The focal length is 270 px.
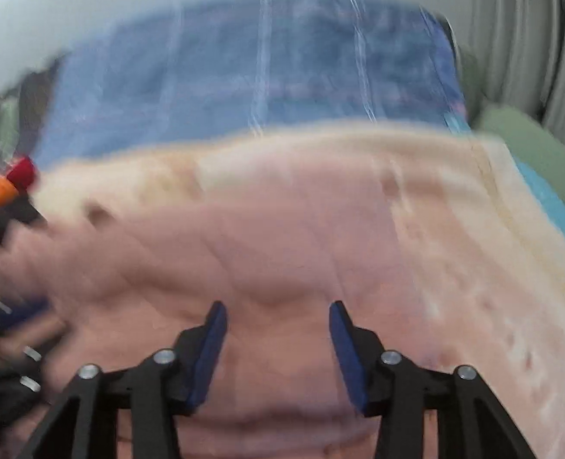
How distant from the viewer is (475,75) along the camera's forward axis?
74.3cm

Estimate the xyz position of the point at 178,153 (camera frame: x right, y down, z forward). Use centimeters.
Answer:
(-19.4, -14.3, 46.0)

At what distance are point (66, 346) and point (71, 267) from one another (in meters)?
0.060

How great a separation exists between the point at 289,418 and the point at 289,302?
0.080 m

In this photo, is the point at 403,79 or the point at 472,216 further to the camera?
the point at 403,79

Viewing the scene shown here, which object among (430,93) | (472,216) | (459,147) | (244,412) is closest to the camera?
(244,412)

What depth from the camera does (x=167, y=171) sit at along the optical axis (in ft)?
1.308

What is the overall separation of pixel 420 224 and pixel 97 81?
1.091 m

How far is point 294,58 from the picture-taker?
0.709 m

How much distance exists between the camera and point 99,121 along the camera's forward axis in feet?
2.280

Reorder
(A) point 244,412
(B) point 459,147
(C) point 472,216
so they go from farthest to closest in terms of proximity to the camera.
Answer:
(B) point 459,147, (C) point 472,216, (A) point 244,412

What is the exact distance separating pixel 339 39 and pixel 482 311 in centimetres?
85.8

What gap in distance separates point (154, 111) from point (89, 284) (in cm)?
76.0

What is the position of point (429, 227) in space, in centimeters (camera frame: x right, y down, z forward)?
(20.2, -0.5, 32.8)

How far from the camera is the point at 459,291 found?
218 millimetres

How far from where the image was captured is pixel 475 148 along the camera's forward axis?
1.351ft

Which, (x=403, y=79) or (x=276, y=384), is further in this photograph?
(x=403, y=79)

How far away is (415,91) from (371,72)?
0.153 m

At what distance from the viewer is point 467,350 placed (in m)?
0.159

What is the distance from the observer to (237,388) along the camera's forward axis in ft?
0.434

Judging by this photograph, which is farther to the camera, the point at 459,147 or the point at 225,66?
the point at 225,66

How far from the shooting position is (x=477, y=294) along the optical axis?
0.700 ft

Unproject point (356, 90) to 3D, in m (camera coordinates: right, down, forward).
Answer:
(0.225, -0.424, 0.711)
